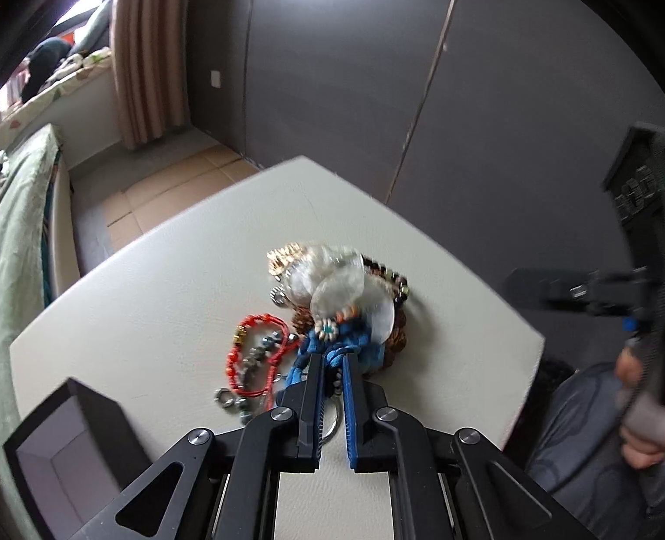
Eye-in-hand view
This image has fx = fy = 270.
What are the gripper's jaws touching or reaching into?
A pile of bracelets and beads

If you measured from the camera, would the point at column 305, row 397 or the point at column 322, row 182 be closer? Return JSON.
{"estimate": "point at column 305, row 397"}

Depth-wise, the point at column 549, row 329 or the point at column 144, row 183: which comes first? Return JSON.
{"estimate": "point at column 549, row 329"}

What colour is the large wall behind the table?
The wall is dark grey.

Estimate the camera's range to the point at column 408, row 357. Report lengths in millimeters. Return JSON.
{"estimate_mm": 187}

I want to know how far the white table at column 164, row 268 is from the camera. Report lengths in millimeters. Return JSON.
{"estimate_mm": 203}

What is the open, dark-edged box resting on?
The white table

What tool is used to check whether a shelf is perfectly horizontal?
A spirit level

